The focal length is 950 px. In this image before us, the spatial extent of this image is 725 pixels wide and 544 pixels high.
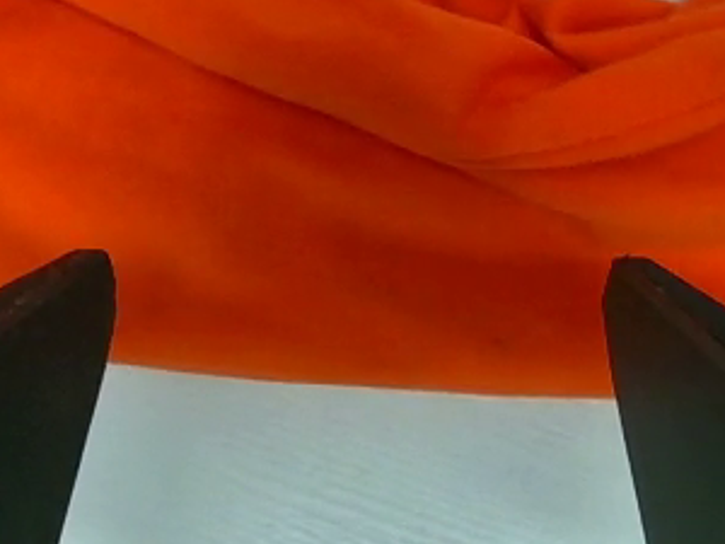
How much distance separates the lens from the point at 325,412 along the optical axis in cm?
21.8

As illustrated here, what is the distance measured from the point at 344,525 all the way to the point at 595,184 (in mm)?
101

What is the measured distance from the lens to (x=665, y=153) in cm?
18.2

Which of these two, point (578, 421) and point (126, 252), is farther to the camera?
point (578, 421)

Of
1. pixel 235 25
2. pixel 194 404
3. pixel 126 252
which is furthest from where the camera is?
pixel 194 404

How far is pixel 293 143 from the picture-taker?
0.19 m

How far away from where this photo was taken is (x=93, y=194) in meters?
0.19

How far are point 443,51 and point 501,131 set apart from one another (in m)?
0.02

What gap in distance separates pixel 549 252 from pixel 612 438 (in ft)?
0.17

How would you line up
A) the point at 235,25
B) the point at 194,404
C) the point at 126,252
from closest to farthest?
the point at 235,25 < the point at 126,252 < the point at 194,404

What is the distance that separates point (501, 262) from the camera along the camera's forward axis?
196mm

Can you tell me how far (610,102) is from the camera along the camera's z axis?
173 millimetres

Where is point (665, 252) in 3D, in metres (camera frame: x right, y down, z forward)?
(0.063, -0.004, 0.193)

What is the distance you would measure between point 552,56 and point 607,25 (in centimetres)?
1.3

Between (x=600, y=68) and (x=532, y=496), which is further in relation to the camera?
(x=532, y=496)

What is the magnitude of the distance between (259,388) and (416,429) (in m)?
0.04

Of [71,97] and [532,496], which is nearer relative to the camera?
[71,97]

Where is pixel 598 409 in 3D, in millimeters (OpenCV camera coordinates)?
(54, 31, 218)

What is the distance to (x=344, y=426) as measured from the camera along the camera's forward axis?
0.22 m

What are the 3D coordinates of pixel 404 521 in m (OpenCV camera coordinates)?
(0.010, 0.058, 0.228)

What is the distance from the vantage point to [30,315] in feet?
0.39

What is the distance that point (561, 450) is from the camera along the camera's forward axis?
222 mm
